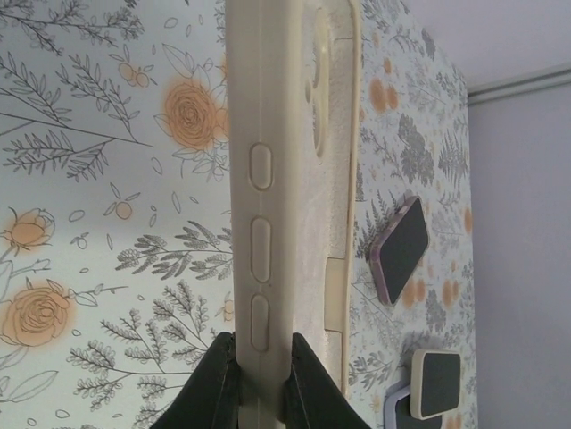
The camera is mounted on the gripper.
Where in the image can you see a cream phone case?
x=285, y=178

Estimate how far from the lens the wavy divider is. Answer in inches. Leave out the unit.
Not in frame.

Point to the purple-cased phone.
x=399, y=248

